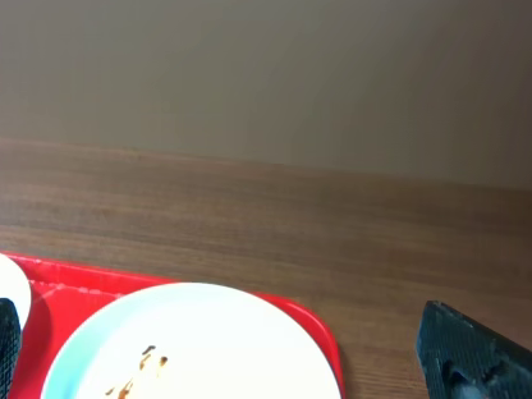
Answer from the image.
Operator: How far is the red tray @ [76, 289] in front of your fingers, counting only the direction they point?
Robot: 8.2 inches
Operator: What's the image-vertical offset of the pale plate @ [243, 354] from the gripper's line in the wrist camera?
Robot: 7.0 inches down
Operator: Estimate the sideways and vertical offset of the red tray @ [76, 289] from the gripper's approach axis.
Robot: 4.9 inches left, 6.8 inches down
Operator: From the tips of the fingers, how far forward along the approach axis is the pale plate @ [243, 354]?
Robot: 5.7 inches
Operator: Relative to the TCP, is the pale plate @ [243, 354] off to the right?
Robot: Yes
